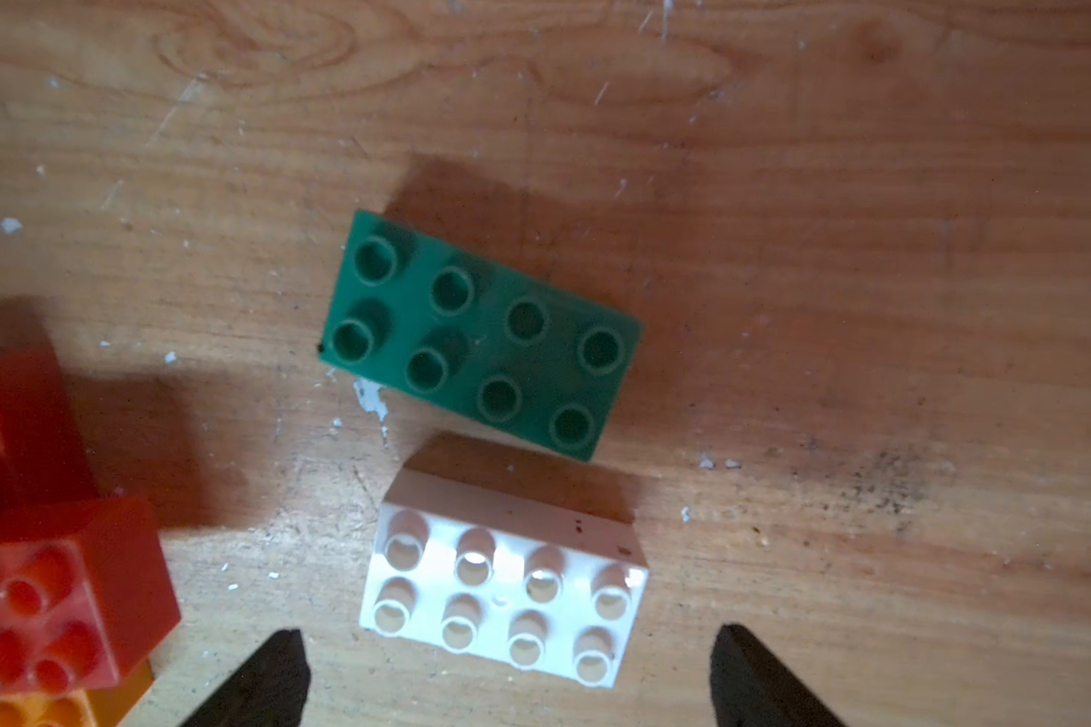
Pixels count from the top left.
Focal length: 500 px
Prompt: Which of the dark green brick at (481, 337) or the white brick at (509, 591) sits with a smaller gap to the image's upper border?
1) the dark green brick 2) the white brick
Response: 1) the dark green brick

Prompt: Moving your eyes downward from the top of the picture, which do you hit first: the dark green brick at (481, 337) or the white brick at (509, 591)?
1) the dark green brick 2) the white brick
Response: 1) the dark green brick

